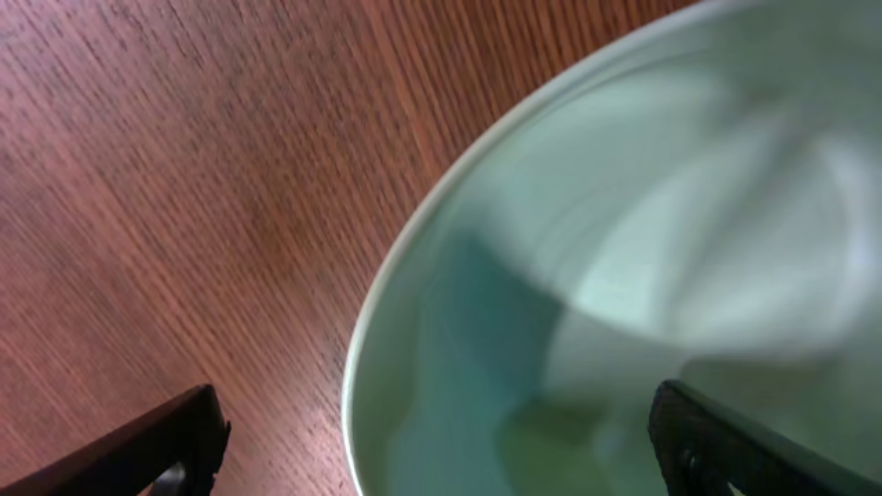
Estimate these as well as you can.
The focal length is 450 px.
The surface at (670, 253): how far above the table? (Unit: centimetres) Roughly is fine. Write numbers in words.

zero centimetres

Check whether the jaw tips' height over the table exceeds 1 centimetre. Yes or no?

yes

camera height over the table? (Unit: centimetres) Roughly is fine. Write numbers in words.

ten centimetres

